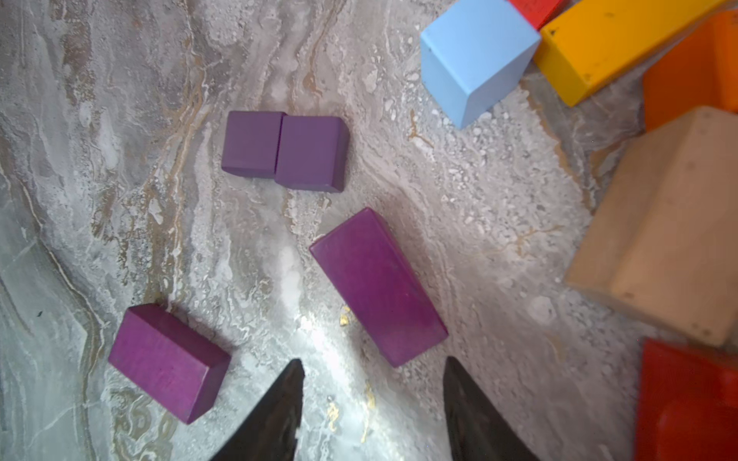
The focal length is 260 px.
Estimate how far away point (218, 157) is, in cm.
14.8
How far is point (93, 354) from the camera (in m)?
0.16
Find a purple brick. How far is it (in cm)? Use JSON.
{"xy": [252, 128], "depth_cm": 12.6}
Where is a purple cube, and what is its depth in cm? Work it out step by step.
Position in the image: (162, 356)
Edges: (119, 327), (216, 395)
Span in the image = √((216 − 119)² + (395 − 327)²) = 118 px
Physical span ≈ 6.1 cm
Depth = focal length × physical span / span in the image = 260 × 6.1 / 118 = 13.4 cm
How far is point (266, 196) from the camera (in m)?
0.14
